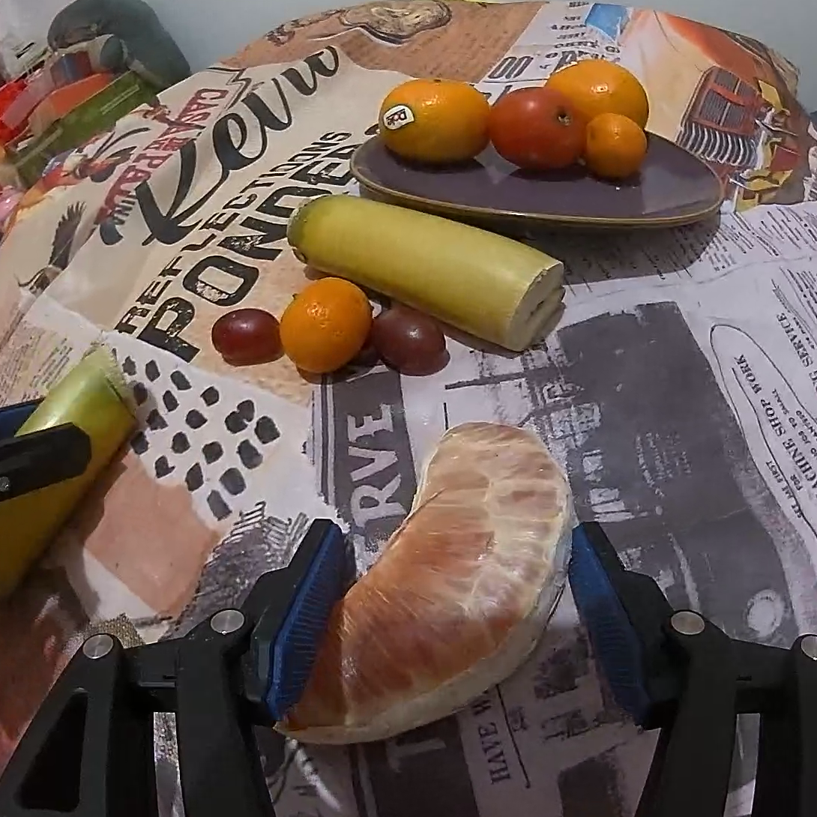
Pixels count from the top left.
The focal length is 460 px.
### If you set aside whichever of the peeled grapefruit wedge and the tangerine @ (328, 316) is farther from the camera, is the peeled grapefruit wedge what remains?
yes

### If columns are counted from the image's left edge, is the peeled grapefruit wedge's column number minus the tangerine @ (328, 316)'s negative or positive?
positive

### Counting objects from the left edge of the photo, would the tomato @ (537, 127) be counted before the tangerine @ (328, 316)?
no

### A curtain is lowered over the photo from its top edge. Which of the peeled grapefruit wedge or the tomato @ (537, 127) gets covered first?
the tomato

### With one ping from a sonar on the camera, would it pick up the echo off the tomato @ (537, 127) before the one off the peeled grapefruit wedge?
no

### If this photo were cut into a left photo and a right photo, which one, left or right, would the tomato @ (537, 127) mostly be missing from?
left

